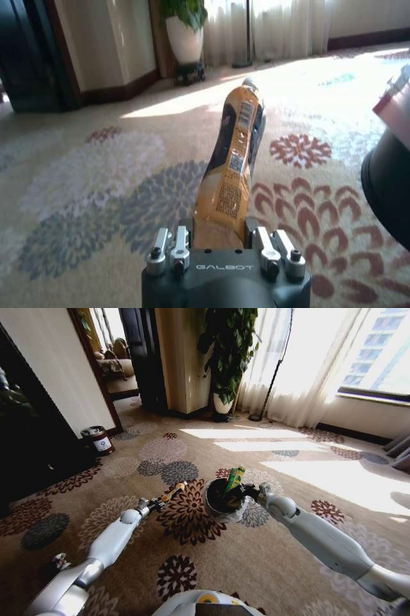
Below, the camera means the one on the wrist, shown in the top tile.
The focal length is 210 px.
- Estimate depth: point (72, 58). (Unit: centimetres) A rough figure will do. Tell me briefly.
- Point (72, 58) lies at roughly 164 centimetres from the camera.
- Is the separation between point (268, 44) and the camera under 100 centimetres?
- no
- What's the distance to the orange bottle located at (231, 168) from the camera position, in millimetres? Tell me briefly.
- The z-distance from the camera to the orange bottle located at (231, 168) is 220 millimetres.
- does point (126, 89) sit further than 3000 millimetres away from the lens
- no
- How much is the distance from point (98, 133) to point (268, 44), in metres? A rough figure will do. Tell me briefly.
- Point (268, 44) lies at a distance from point (98, 133) of about 1.76 metres.
